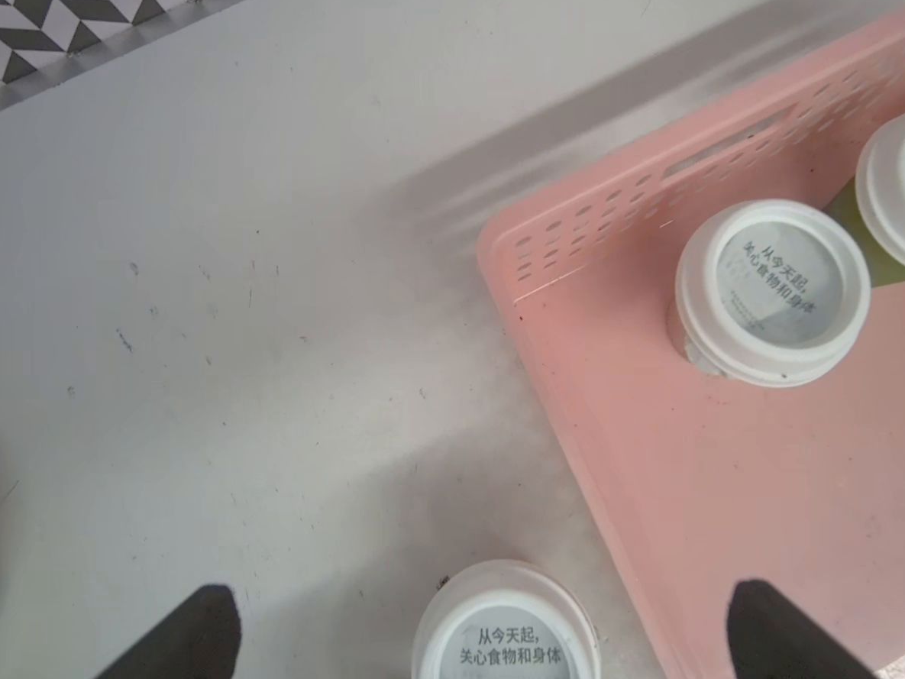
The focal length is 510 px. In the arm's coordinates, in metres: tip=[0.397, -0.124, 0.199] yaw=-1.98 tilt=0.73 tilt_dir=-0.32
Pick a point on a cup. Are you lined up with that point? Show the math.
Cup: at (506, 654)
Where the gripper would land if lowered straight down: (476, 489)
Error right in the picture ≈ 0.012 m
Error up in the picture ≈ -0.048 m
Picture right, in the arm's axes = (cos(yaw), sin(yaw)) = (cos(-1.98), sin(-1.98)) = (-0.398, -0.917)
Picture up, in the arm's axes = (-sin(yaw), cos(yaw)) = (0.917, -0.398)
Move = error right * picture right + error up * picture up = 0.012 * (-0.398, -0.917) + (-0.048) * (0.917, -0.398) = (-0.049, 0.008) m
Target = tip + move = (0.397, -0.124) + (-0.049, 0.008) = (0.348, -0.116) m
Distance to move = sqrt((-0.049)^2 + 0.008^2) = 0.050 m
Lined up (within 0.02 m)? 0.050 >= 0.02, so no
